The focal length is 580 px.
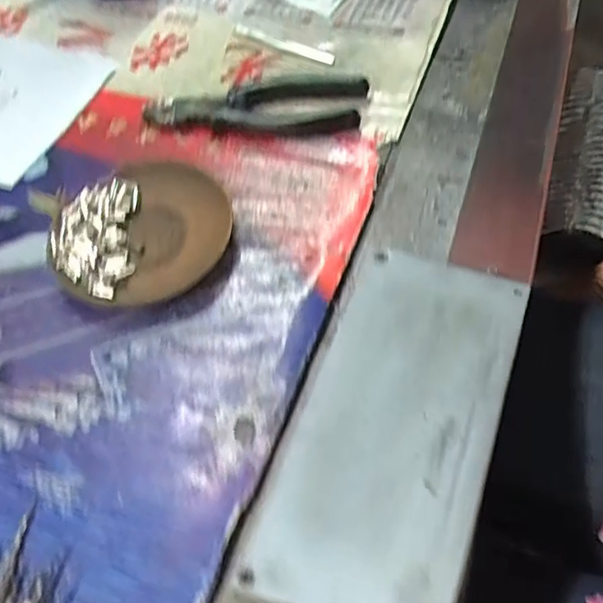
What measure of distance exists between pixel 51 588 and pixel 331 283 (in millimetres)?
211

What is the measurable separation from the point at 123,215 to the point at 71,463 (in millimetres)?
160

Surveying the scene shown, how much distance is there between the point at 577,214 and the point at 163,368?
90.3 cm

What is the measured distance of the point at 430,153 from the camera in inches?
15.88

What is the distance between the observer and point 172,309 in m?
0.348

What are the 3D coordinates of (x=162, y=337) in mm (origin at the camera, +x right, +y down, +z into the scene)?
(-81, 21, 341)

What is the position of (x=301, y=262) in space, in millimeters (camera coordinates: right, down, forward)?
(0, -24, 360)

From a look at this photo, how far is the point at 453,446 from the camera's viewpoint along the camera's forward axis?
28.5 cm

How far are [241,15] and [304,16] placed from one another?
0.060m

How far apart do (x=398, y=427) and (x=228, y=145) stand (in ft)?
0.780

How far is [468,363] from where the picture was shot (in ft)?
1.015

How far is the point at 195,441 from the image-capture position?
1.002 ft

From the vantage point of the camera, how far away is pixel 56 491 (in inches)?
11.71

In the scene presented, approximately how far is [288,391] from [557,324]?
0.243 m

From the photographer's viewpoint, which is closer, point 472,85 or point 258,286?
point 258,286

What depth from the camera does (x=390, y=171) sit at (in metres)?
0.398

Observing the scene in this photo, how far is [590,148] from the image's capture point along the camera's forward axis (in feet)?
3.663

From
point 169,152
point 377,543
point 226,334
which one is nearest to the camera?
point 377,543

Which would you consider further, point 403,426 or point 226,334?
point 226,334

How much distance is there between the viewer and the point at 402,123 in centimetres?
41.9

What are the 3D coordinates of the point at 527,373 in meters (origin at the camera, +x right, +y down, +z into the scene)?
(0.165, 0.053, 0.427)

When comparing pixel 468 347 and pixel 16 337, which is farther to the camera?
pixel 16 337

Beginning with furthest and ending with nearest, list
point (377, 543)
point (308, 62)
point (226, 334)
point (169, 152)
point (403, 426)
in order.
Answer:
point (308, 62) > point (169, 152) > point (226, 334) > point (403, 426) > point (377, 543)
